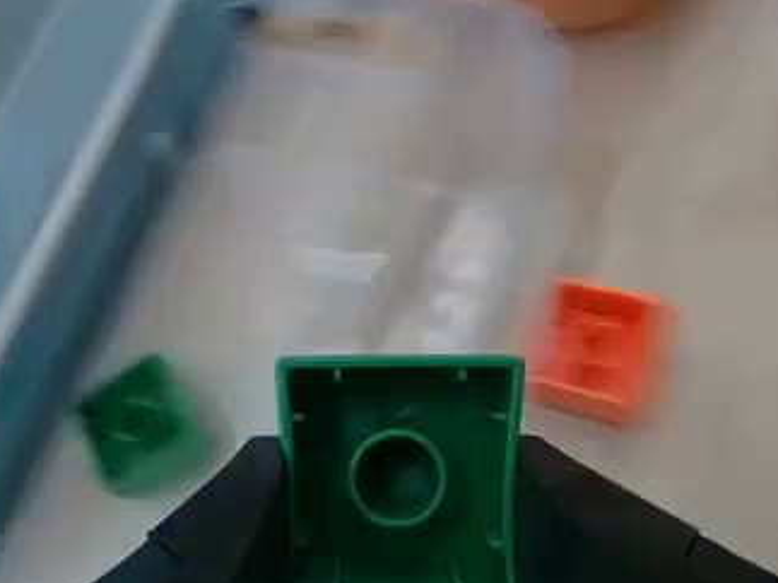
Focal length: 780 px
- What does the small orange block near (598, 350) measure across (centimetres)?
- 3.2 cm
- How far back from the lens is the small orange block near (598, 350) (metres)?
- 0.209 m
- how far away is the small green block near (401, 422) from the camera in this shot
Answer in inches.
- 4.0 in
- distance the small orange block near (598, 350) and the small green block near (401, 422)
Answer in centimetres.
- 12.6 cm
